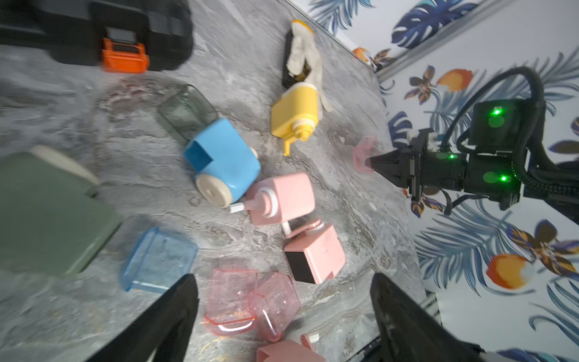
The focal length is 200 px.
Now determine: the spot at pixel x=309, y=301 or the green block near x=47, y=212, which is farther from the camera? the spot at pixel x=309, y=301
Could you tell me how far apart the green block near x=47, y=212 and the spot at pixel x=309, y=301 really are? 0.321 m
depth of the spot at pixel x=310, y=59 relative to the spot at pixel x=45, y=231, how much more 0.281 m
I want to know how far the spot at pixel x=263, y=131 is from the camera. 0.350 m
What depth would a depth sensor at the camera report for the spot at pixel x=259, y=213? 0.249 m
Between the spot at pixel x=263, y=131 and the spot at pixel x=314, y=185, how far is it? 0.139 m
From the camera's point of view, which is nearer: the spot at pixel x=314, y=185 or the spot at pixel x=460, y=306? the spot at pixel x=314, y=185
